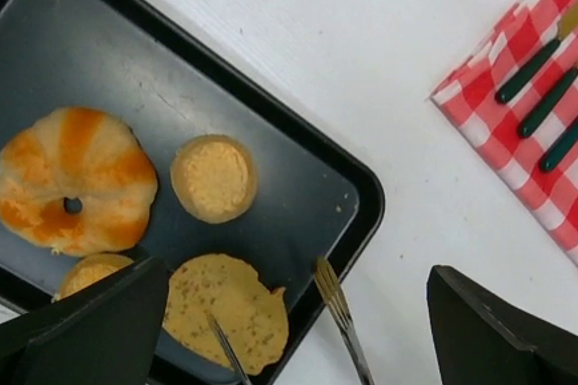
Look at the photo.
From the fingertips, how far forward (along the gripper axis) is the round orange bun at (x=80, y=153), in centimetres? Answer in JSON. Answer: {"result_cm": 16.8}
From the fingertips, how far forward (along the gripper axis) is the black tray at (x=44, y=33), in centimetres? Answer in JSON. Answer: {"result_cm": 25.9}
Is the round orange bun at (x=80, y=153) located on the left relative to the gripper in this image? Answer in JSON. Answer: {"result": true}
Side of the black tray with respect to the end effector: left or right? Answer in JSON. Answer: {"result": "left"}
